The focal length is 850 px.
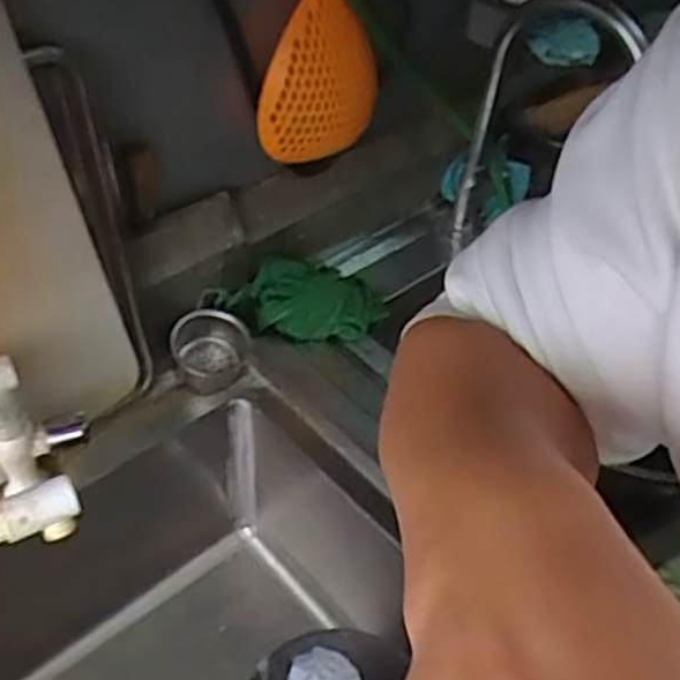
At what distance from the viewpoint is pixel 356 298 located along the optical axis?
36.83 inches

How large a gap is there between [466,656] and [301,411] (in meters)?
0.622

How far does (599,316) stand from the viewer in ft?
1.038

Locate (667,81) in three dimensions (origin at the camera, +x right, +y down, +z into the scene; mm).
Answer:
(108, -86, 281)

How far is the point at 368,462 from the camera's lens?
78.7cm

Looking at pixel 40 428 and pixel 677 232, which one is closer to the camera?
pixel 677 232

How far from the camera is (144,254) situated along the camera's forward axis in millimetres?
772

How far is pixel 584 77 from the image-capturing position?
1.038 metres

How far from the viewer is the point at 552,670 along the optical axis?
0.591 ft

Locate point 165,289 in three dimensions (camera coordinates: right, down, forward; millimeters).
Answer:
(-167, -49, 803)

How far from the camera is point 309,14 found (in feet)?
2.377

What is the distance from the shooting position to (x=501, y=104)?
3.165 feet

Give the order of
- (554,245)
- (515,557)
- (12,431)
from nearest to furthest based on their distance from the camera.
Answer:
1. (515,557)
2. (554,245)
3. (12,431)

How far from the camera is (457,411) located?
1.004ft

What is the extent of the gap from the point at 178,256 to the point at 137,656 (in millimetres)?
420

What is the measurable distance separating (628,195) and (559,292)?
0.048 meters

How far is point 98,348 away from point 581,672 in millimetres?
637

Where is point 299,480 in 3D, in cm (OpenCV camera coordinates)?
(-4.7, 16.3, 99.0)

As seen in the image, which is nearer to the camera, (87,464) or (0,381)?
(0,381)

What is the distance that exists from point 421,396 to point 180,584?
687 mm

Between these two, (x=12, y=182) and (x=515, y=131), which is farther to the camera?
(x=515, y=131)

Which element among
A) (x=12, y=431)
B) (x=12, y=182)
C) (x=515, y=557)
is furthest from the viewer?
(x=12, y=431)
